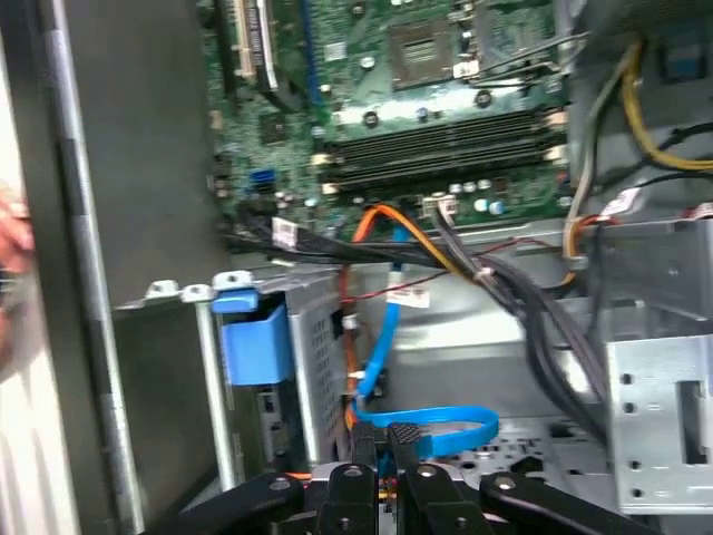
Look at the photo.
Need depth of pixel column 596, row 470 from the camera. approximately 24.6 cm
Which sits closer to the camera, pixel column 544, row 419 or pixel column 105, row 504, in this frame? pixel column 105, row 504
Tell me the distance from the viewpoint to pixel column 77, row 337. approximately 18.1 cm
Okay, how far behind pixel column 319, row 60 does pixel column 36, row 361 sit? approximately 9.8 cm
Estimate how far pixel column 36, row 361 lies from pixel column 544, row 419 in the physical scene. approximately 44.1 cm
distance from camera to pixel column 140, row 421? approximately 21.7 cm
